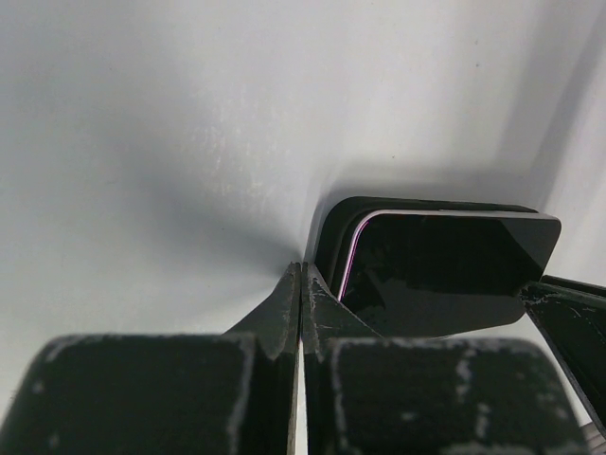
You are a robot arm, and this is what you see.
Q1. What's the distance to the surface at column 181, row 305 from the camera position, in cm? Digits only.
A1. 13.4

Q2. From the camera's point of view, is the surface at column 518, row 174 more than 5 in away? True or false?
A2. true

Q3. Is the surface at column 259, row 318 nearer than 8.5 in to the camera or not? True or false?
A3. true

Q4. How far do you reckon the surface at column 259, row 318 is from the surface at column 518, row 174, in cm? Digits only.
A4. 18.5

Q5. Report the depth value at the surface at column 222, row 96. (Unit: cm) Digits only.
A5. 11.5

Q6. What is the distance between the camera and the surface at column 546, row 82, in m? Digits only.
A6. 0.193

